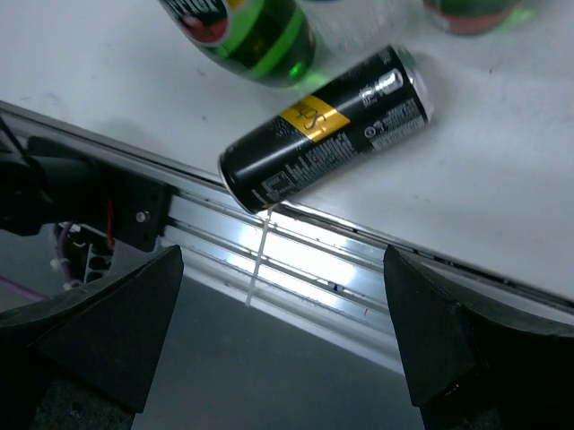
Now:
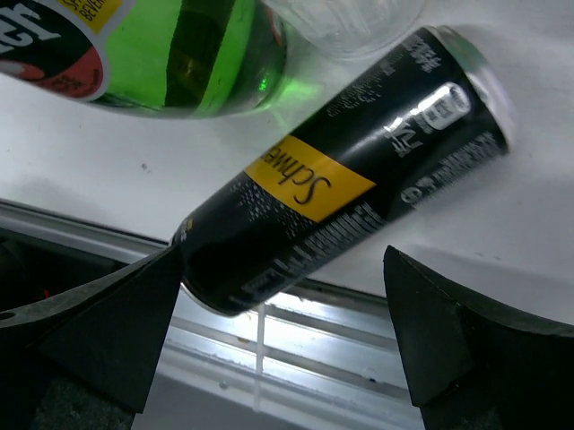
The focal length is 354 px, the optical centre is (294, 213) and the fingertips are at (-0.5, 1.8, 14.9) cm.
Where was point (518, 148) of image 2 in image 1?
[434, 123]
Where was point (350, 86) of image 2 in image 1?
[346, 72]
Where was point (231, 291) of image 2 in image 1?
[254, 185]
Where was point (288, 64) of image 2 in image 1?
[313, 62]
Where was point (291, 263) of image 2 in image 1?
[295, 169]
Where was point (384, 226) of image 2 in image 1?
[354, 154]
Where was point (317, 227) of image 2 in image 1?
[314, 145]
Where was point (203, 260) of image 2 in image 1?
[240, 162]
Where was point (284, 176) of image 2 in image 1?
[300, 113]
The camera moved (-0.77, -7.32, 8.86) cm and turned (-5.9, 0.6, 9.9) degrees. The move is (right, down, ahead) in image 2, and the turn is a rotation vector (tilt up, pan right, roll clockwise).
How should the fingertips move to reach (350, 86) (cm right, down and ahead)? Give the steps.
Same point in image 1: (346, 72)
Lens distortion: small
Corrected for the turn = (346, 72) rotated by (5.9, -0.6, -9.9) degrees = (315, 21)
Shift in y = 21 - 86 = -65 px
Pixels from centre = 21 - 213 = -192 px
Depth = (focal length × move down - pixels from centre × move ahead) / shift = (354 × (-7.32) - (-192) × 8.86) / (-65) = (-2591.28 - (-1701.12)) / (-65) = -890.16 / (-65) = 13.7 cm
Right of the camera = (x - centre x) × depth / focal length = (350 - 294) × 13.7 / 354 = 2.2 cm
Down from the camera = (y - centre y) × depth / focal length = (86 - 213) × 13.7 / 354 = -4.9 cm
Offset = (right, down, depth) - fingertips = (2.2, -4.9, 13.7) - (-0.5, 1.8, 14.9) = (2.7, -6.7, -1.2) cm
Between the fingers? no
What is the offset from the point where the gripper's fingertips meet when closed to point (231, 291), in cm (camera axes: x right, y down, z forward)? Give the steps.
Same point in image 1: (254, 185)
Lens distortion: small
Corrected for the turn = (254, 185) rotated by (5.9, -0.6, -9.9) degrees = (242, 156)
Shift in y = 156 - 291 = -135 px
Pixels from centre = 156 - 213 = -57 px
Depth = (focal length × move down - pixels from centre × move ahead) / shift = (354 × (-7.32) - (-57) × 8.86) / (-135) = (-2591.28 - (-505.02)) / (-135) = -2086.26 / (-135) = 15.5 cm
Right of the camera = (x - centre x) × depth / focal length = (231 - 294) × 15.5 / 354 = -2.8 cm
Down from the camera = (y - centre y) × depth / focal length = (291 - 213) × 15.5 / 354 = 3.4 cm
Offset = (right, down, depth) - fingertips = (-2.8, 3.4, 15.5) - (-0.5, 1.8, 14.9) = (-2.3, 1.6, 0.6) cm
Between the fingers? maybe
